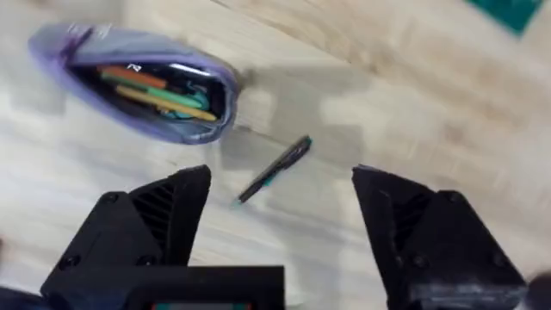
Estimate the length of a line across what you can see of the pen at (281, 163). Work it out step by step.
Physical size ≈ 13.2 cm
Edge pixels: (237, 202), (311, 138)
Size in the image = √((311 - 237)² + (202 - 138)²) = 98 px
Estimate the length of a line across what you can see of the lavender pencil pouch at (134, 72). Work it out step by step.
Physical size ≈ 10.0 cm
Edge pixels: (115, 119), (151, 34)
Size in the image = √((151 - 115)² + (119 - 34)²) = 92 px
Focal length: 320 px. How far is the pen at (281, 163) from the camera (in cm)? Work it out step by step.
Depth = focal length × physical size / size in the image = 320 × 13.2 / 98 = 43.1 cm
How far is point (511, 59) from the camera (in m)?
0.44
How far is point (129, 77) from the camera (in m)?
0.35
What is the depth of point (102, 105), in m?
0.31
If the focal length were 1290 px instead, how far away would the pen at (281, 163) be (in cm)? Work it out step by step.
Depth = focal length × physical size / size in the image = 1290 × 13.2 / 98 = 173.8 cm
